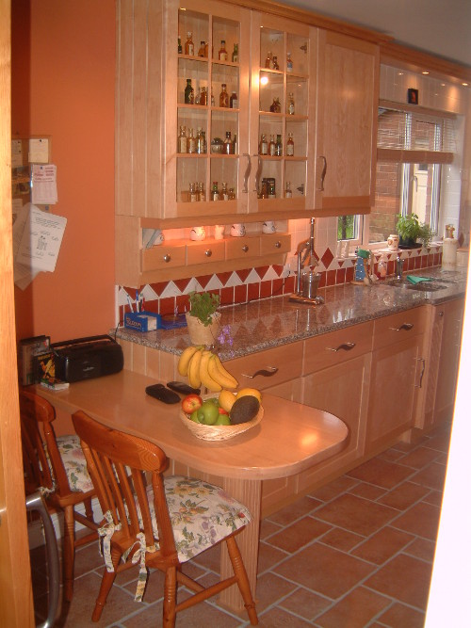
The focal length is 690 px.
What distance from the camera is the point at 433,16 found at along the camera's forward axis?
152 inches

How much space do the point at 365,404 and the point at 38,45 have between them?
2.52 meters

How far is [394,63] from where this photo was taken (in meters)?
4.70

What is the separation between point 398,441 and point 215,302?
2.03m

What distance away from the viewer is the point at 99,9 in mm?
3045

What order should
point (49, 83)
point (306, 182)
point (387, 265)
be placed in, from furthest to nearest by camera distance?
point (387, 265) > point (306, 182) > point (49, 83)

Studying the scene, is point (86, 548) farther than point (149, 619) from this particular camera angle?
Yes

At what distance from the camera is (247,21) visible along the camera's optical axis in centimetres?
327

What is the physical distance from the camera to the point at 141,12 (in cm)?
300

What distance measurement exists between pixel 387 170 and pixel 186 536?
149 inches

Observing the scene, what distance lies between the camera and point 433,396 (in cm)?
457

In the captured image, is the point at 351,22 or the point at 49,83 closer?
the point at 49,83

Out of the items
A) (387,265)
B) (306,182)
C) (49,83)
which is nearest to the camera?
(49,83)

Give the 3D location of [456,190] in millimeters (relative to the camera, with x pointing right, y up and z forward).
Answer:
(1884, 1053, 5879)

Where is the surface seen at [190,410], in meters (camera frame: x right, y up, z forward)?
(-0.15, -0.33, 2.36)

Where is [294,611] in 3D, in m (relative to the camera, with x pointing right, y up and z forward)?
(0.23, -1.18, 2.74)

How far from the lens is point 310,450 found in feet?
7.40

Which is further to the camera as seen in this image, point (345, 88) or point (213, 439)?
point (345, 88)

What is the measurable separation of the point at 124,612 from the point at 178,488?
0.61m

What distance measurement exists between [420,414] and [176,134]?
252 cm

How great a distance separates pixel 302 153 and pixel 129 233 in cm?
115

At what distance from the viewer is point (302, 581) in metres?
2.94

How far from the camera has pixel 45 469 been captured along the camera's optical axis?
261 centimetres
